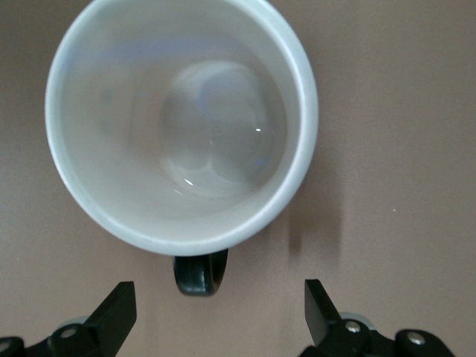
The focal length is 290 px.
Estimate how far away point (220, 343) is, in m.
0.198
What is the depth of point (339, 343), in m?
0.094
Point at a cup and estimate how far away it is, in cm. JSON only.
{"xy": [181, 102], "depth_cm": 18.3}
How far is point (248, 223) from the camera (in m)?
0.096
